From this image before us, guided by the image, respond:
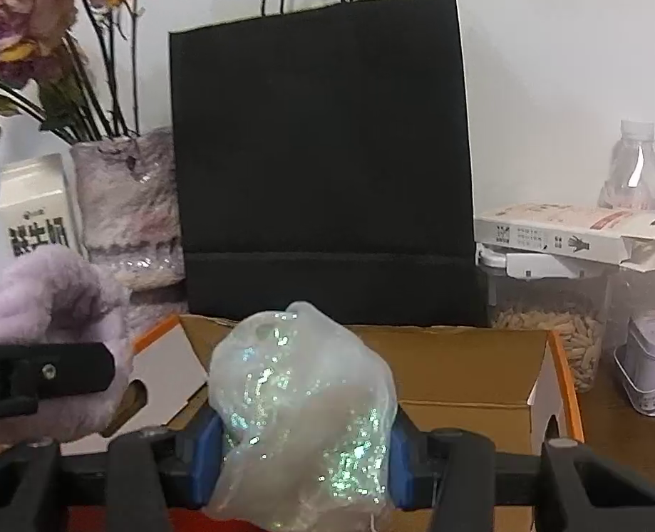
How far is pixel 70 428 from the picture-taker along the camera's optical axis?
0.17 meters

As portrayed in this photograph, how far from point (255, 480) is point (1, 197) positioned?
1.519 feet

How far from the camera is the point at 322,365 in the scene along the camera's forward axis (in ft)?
0.40

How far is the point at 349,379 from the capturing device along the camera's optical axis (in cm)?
12.0

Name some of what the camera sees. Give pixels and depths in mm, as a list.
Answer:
- plush [44, 311]: 166 mm
- glittery translucent pouch [303, 411]: 114 mm

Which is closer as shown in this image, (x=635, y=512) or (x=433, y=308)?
(x=635, y=512)

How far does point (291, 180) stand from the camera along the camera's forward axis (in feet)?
1.37

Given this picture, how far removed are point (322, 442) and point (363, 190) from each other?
0.30m

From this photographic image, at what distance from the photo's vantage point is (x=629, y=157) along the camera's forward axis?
1.352ft

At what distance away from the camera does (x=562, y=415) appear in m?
0.28

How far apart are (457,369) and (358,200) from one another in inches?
5.99

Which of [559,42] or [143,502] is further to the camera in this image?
[559,42]

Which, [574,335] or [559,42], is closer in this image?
[574,335]

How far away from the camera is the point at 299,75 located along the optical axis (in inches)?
15.45

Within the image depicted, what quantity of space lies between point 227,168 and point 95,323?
0.824 ft

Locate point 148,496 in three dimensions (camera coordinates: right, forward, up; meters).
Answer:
(-0.026, 0.070, -0.034)

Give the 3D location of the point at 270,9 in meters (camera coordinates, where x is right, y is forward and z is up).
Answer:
(-0.055, 0.488, 0.259)

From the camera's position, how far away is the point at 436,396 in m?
0.41
